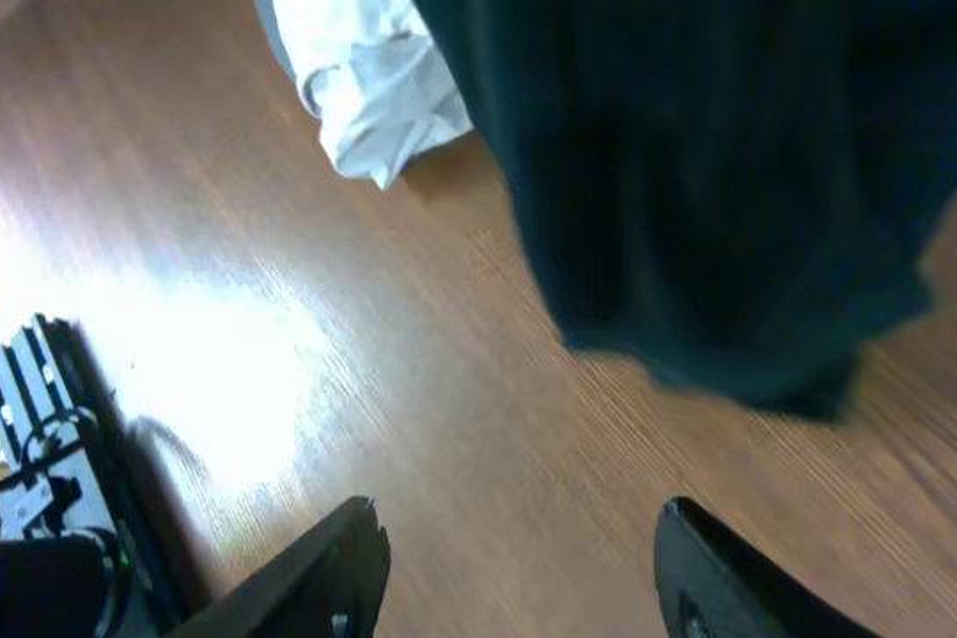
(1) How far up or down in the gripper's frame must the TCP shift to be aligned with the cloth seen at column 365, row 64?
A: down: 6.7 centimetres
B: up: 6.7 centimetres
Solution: B
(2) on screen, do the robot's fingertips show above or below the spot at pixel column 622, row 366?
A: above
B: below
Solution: B
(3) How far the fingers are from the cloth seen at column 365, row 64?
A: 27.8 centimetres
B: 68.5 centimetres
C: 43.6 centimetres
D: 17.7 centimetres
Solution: A
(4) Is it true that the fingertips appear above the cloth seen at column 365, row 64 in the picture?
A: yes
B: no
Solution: B
